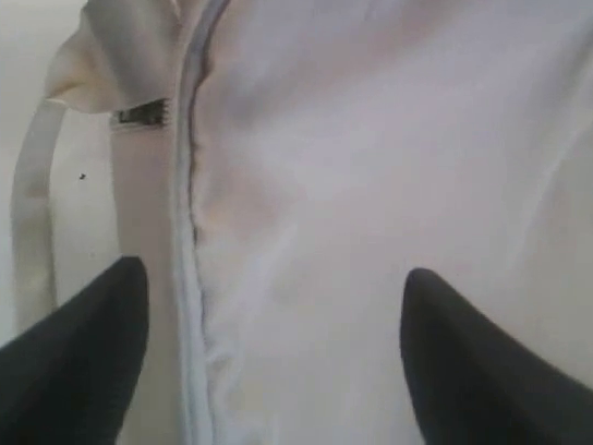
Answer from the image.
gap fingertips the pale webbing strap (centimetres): 22.3
